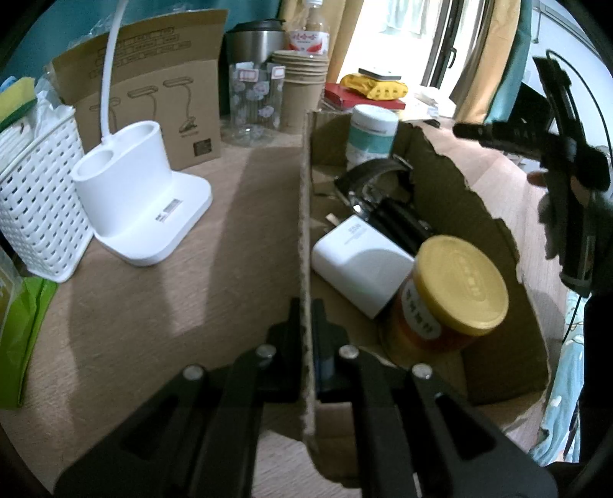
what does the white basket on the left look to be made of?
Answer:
woven-look plastic
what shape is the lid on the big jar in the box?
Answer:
round, like a disc
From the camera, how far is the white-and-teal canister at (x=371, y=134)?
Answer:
The white-and-teal canister at (x=371, y=134) lies at roughly 17.9cm from the camera.
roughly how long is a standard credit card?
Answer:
A standard credit card is about 8.6 cm long.
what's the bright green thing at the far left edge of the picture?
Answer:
It looks like a green plastic bag or packet.
